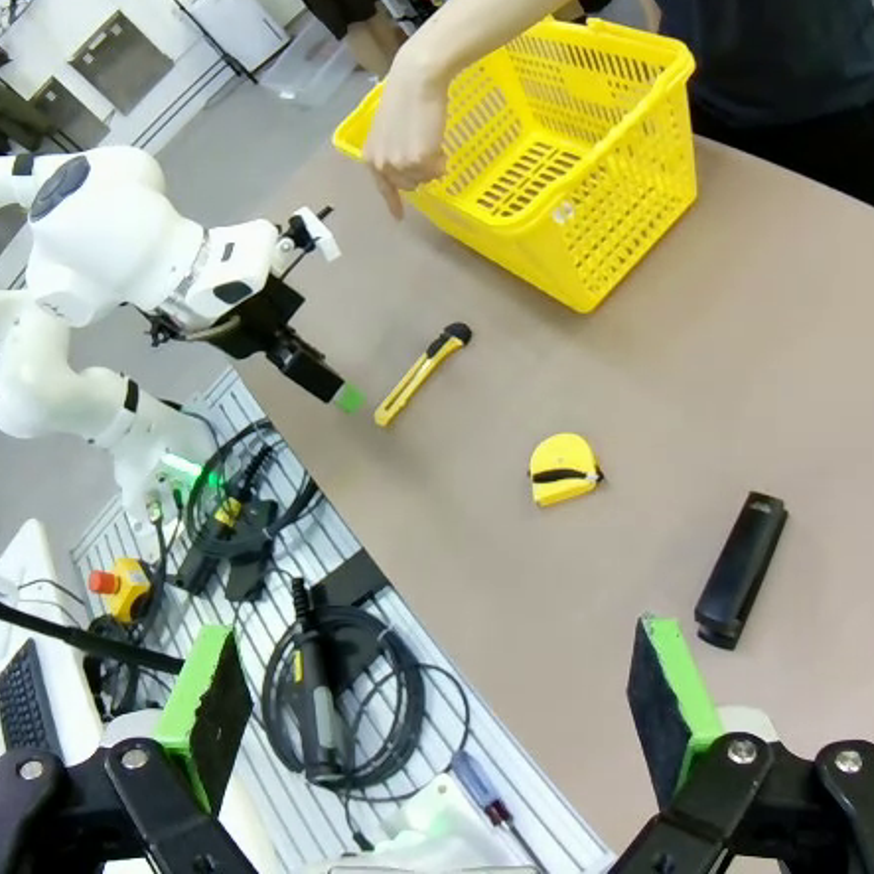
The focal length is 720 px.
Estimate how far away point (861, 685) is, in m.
0.433
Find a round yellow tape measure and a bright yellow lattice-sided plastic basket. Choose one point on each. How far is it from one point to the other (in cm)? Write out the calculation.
Round yellow tape measure: at (563, 470), depth ≈ 62.4 cm
Bright yellow lattice-sided plastic basket: at (628, 164), depth ≈ 59.4 cm
Difference in the image plane ≈ 27.8 cm
Depth difference = 62.4 - 59.4 = 3.0 cm
Straight-line distance = √(difference in the image plane² + depth difference²) = √(27.8² + 3.0²) = 28.0 cm
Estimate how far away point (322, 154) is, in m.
1.168
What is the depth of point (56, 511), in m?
2.756
